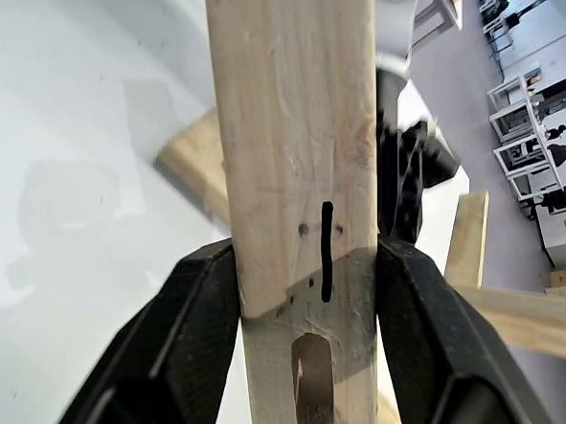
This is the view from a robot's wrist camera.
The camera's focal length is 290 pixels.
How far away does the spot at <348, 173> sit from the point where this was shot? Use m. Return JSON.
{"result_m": 0.078}

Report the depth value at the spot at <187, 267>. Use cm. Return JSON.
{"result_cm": 7.4}

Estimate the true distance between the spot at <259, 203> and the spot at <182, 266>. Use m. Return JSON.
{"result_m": 0.026}

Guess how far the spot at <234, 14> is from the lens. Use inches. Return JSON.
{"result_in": 3.1}

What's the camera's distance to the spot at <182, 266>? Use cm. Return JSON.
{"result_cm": 7.5}

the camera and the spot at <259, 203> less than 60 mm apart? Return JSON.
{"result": false}

